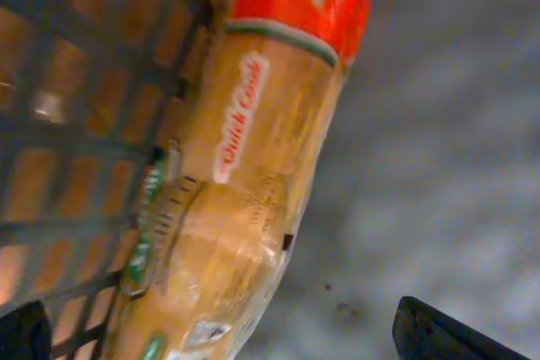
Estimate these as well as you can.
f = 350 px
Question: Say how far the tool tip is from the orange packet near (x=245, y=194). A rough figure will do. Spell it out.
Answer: Seven centimetres

